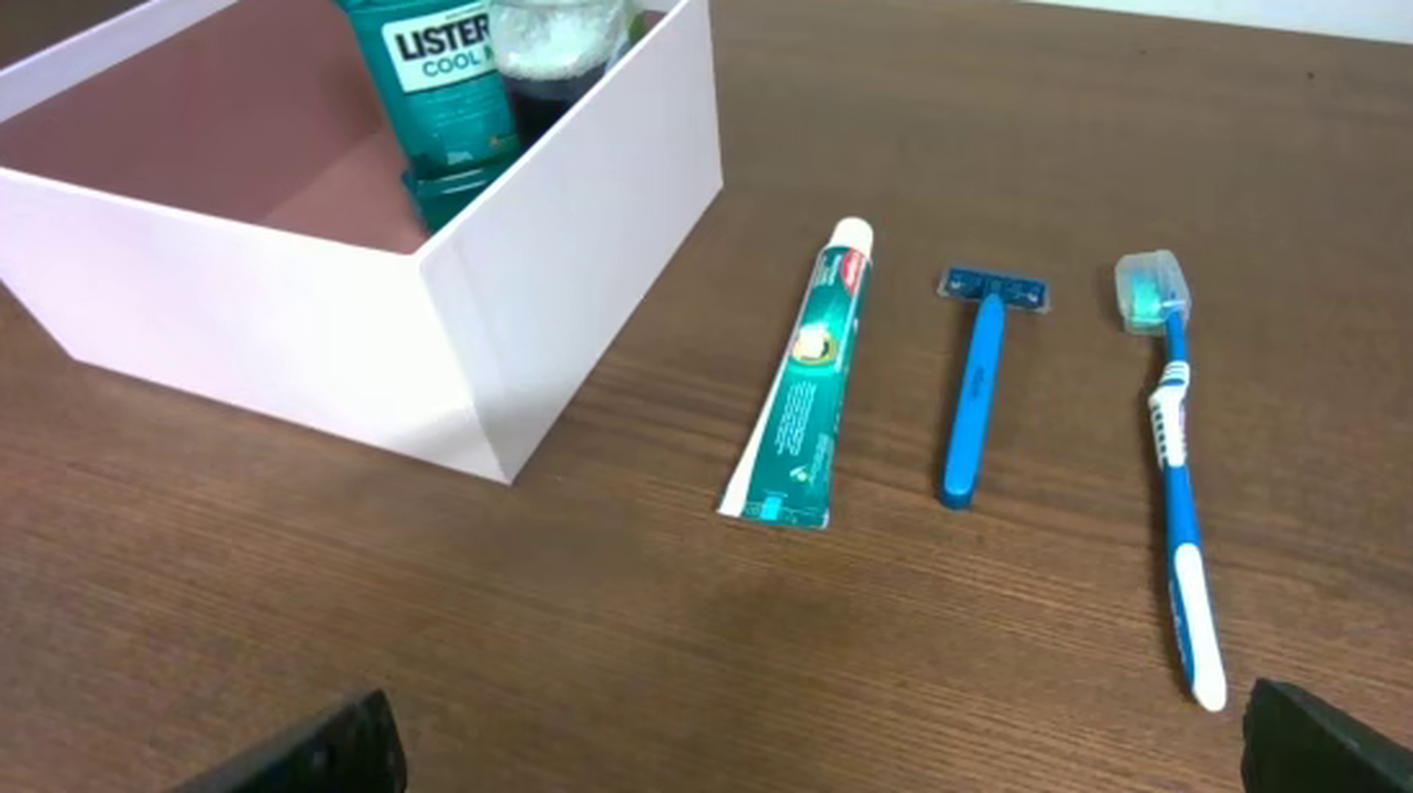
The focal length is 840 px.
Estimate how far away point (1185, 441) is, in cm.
29.1
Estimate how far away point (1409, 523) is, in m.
0.268
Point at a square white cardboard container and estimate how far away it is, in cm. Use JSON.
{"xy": [423, 354], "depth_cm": 23.5}
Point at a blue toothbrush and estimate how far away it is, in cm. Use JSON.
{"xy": [1154, 294], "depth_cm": 32.6}
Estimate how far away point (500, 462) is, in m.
0.271
